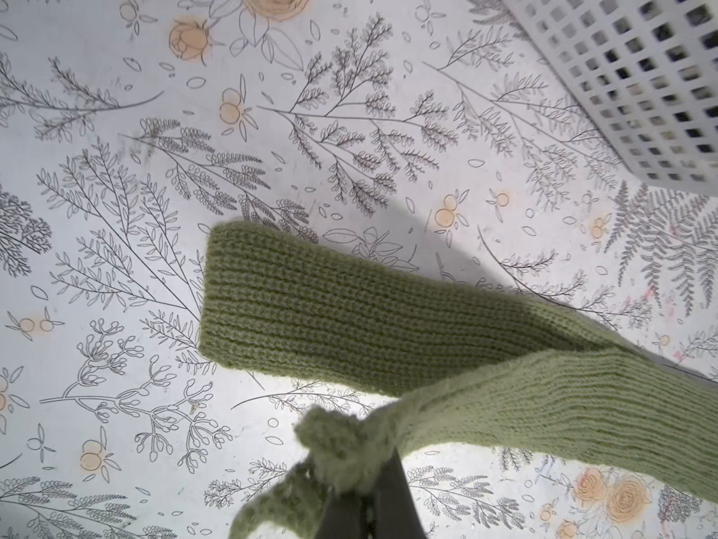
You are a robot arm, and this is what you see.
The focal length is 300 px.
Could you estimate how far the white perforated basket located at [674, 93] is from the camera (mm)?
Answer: About 139 millimeters from the camera.
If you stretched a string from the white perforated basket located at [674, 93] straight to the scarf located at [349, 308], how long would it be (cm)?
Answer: They're about 18.5 centimeters apart.
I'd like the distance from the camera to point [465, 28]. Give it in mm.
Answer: Roughly 187 millimeters from the viewpoint.
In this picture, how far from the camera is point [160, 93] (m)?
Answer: It's about 0.165 meters away.
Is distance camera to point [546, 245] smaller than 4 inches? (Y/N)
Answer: N
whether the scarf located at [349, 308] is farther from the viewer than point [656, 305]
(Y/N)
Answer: N
